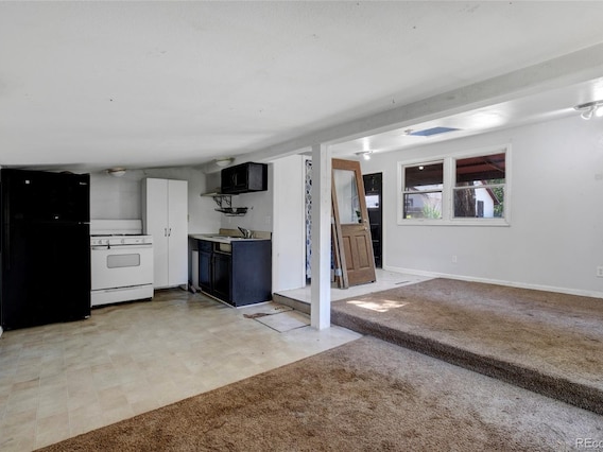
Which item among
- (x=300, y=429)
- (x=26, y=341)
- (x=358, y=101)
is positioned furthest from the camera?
(x=26, y=341)

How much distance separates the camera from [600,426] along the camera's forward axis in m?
1.97

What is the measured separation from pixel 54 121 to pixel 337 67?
6.55ft

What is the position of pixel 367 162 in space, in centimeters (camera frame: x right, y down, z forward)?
(138, -132, 695)

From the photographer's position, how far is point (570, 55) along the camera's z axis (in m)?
1.82

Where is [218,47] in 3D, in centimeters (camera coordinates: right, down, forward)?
(-38, -80, 151)

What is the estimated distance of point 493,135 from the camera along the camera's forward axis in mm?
5125

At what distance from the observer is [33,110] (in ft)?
6.90

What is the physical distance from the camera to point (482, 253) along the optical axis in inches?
209

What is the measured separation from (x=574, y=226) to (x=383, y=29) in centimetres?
451

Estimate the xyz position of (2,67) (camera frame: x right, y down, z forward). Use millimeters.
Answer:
(-1325, -704, 1495)

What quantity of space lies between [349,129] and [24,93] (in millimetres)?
2390

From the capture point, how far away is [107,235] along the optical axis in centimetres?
529

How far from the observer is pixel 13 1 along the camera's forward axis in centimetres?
108

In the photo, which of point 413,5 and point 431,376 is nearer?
point 413,5

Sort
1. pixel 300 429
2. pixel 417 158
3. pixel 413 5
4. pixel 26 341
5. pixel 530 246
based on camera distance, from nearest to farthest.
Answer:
1. pixel 413 5
2. pixel 300 429
3. pixel 26 341
4. pixel 530 246
5. pixel 417 158

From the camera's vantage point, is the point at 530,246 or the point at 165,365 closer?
the point at 165,365

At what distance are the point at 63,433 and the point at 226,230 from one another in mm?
4362

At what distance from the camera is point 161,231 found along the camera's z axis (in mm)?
5585

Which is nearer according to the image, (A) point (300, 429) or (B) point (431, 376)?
(A) point (300, 429)

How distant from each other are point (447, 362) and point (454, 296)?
5.97 feet

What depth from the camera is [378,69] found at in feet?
6.22

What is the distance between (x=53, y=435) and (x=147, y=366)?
902mm
